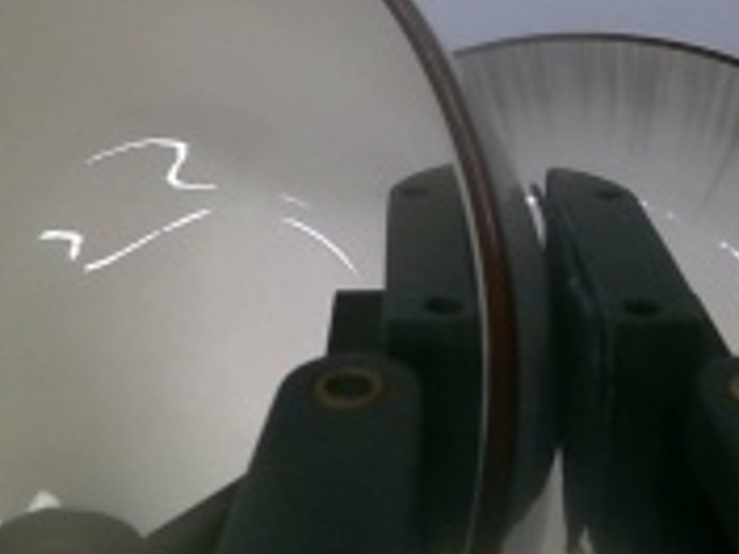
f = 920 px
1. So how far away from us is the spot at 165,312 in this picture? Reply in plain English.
Maybe 14.3 cm.
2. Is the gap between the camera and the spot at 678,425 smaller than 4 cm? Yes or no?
No.
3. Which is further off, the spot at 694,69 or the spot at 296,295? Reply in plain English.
My answer is the spot at 694,69.
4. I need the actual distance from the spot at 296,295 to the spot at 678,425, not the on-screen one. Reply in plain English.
About 7.1 cm.
